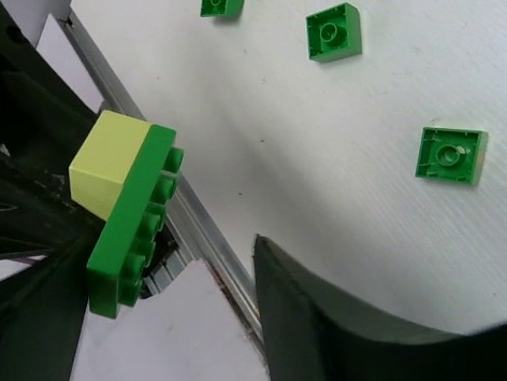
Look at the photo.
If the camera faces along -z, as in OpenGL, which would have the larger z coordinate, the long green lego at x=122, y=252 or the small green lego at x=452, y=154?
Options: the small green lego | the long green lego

the long green lego

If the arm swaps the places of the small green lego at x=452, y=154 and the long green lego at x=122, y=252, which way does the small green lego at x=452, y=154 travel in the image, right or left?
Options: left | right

left

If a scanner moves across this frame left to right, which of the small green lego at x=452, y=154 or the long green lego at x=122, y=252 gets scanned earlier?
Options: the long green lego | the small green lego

the long green lego

